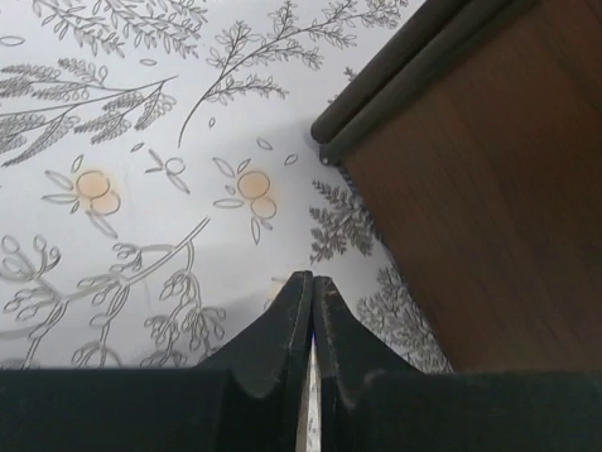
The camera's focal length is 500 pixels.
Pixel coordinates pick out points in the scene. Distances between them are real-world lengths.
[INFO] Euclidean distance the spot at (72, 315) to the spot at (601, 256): 6.1 in
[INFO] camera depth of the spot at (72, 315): 6.4 in
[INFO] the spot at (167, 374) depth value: 1.3 in
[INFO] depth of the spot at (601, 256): 4.6 in
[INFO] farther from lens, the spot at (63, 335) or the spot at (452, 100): the spot at (63, 335)
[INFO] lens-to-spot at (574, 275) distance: 4.9 in
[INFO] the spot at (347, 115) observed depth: 7.0 in
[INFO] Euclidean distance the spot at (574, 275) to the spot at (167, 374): 4.8 in
